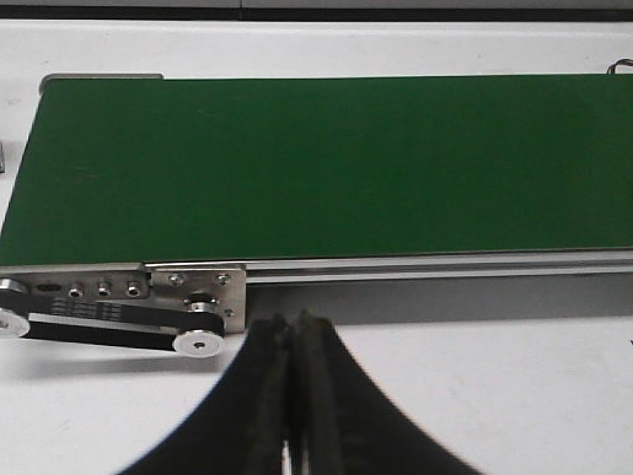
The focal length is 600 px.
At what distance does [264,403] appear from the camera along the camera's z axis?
8.4cm

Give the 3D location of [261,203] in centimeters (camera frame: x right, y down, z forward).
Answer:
(-3.1, -1.9, 33.6)

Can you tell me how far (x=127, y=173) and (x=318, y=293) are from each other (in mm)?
140

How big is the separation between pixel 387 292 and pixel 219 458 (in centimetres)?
33.0

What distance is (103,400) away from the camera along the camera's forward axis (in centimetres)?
33.3

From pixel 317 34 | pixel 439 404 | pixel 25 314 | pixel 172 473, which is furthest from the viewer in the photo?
pixel 317 34

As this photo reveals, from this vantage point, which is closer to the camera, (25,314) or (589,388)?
(25,314)

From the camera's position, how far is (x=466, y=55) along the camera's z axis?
1.824 feet

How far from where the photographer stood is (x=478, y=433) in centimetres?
34.2

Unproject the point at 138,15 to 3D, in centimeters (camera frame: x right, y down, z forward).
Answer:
(-16.8, -20.9, 55.8)

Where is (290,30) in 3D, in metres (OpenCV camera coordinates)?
(-0.024, -0.195, 0.562)

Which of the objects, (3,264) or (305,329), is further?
(3,264)

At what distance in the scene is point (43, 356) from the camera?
0.35 m

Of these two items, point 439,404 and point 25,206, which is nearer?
point 25,206

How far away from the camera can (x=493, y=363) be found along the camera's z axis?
369 millimetres

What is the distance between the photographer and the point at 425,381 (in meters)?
0.36

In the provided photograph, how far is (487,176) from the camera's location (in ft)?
1.19

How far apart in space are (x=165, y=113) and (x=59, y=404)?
7.17 inches

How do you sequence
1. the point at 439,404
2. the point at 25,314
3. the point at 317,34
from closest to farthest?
the point at 25,314 < the point at 439,404 < the point at 317,34

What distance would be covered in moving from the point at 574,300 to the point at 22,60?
0.47 metres

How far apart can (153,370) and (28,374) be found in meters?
0.07

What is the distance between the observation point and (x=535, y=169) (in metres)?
0.37

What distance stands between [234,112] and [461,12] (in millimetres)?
322
